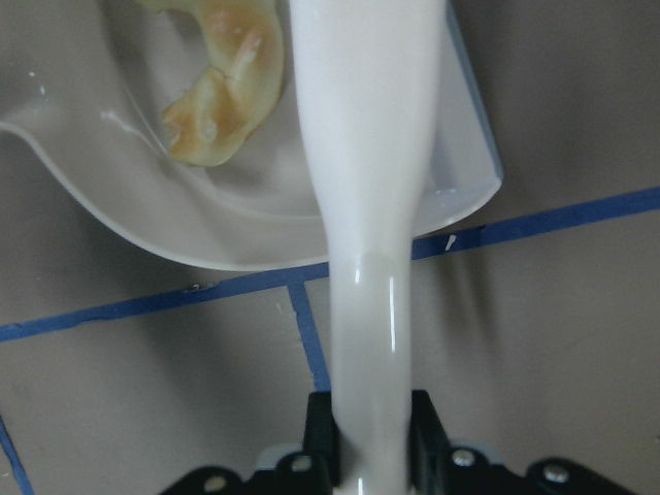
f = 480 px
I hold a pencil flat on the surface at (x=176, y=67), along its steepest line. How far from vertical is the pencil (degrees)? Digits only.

88

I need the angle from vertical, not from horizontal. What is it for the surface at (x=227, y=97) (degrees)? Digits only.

72

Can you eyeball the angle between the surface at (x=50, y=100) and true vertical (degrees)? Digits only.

19

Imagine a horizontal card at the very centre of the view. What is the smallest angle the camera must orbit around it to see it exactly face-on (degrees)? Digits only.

19

